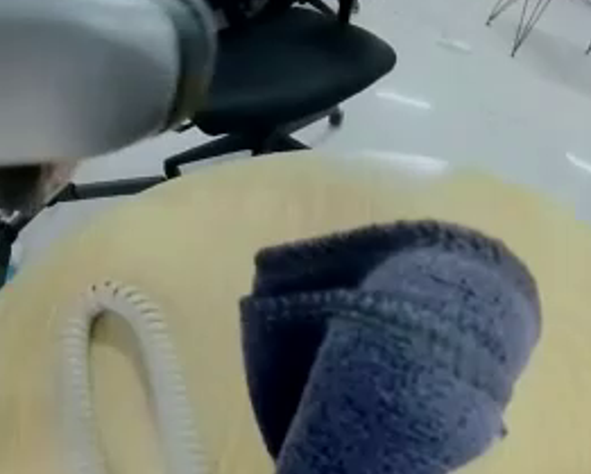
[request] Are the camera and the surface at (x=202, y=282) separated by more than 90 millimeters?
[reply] yes
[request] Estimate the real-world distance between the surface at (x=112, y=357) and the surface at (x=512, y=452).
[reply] Around 197 millimeters.
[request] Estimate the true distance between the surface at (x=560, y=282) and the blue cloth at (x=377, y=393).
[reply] Best guess: 171 millimeters.
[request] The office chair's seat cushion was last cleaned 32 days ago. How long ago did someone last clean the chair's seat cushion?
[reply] The seat cushion was last cleaned 32 days ago.
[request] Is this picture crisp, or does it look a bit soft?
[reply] Soft and somewhat blurry
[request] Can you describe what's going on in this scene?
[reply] A folded, fuzzy blue-grey cloth and a pale coiled cord lie on a light wood-coloured table with a rounded edge. Behind the table is a black office chair on a shiny pale floor. A blurry whitish-grey rounded object fills the upper left corner.
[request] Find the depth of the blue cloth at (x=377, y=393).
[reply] 54 millimeters.
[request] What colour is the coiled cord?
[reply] Off-white
